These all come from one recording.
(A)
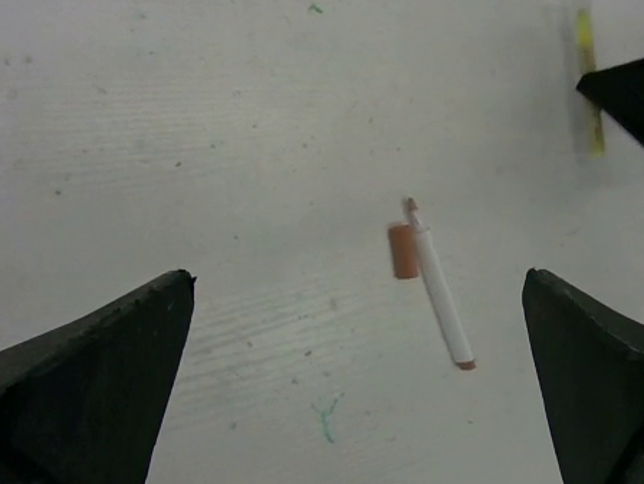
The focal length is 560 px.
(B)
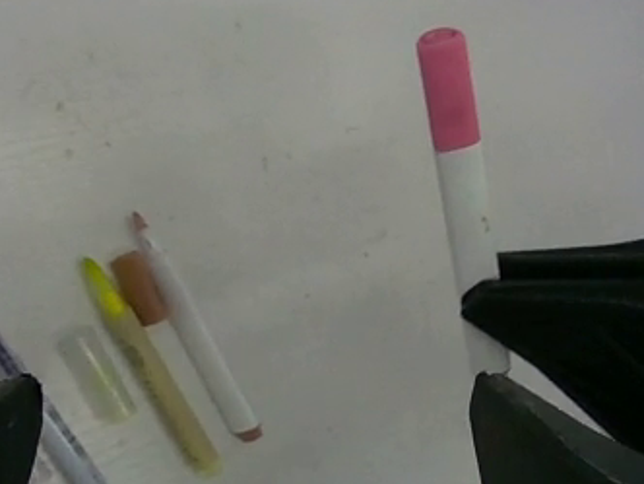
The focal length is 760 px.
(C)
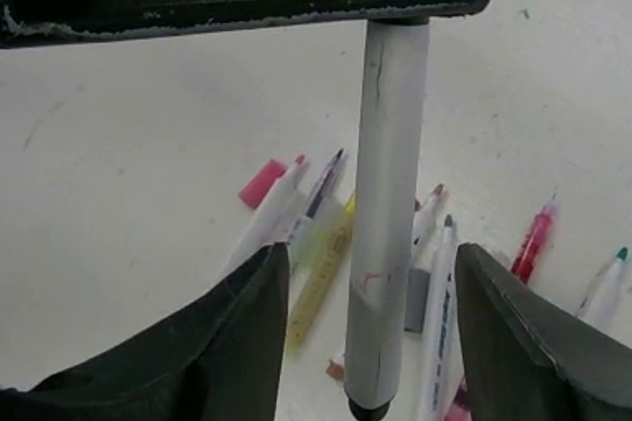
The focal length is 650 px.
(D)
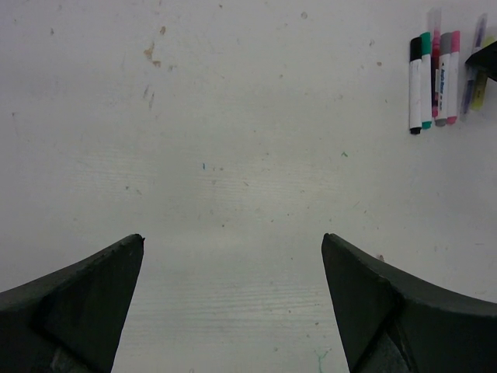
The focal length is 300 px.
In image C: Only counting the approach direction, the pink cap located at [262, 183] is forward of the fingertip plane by 5.8 inches.
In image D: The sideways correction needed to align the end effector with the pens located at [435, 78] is 9.3 inches to the right.
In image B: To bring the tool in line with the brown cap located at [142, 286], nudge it left.
